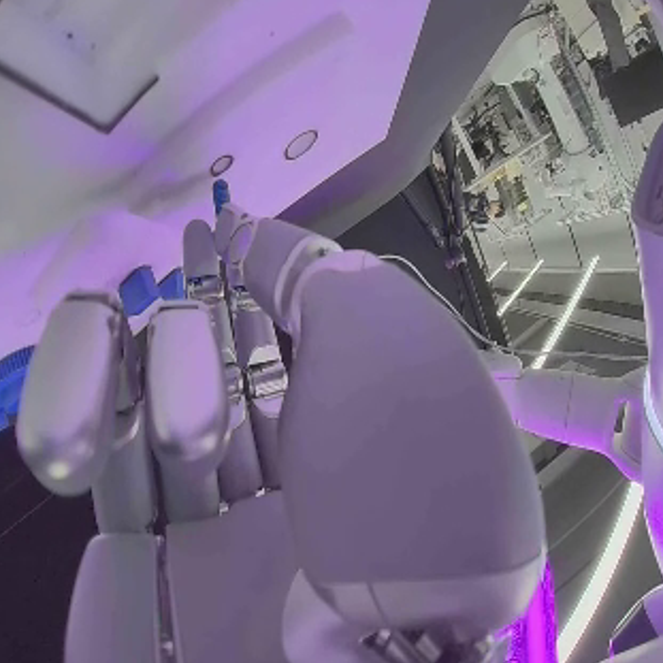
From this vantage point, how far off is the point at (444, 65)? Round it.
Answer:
approximately 17 centimeters
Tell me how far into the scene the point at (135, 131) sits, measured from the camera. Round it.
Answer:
approximately 7 centimeters
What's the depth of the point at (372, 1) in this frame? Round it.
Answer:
approximately 8 centimeters
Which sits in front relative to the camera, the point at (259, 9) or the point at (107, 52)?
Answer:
the point at (107, 52)
